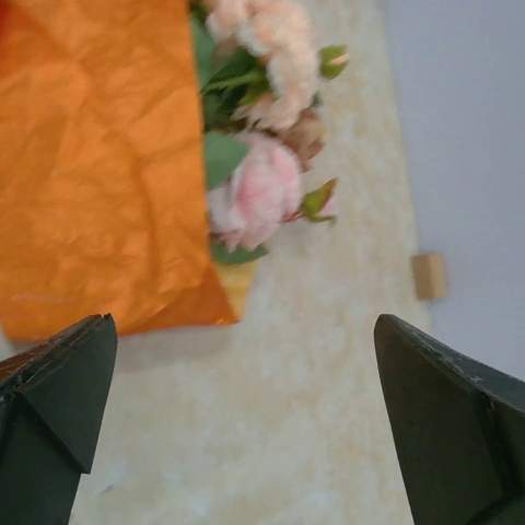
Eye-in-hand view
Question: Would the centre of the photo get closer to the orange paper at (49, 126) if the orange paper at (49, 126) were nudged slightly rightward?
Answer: yes

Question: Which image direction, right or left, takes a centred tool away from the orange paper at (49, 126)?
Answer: right

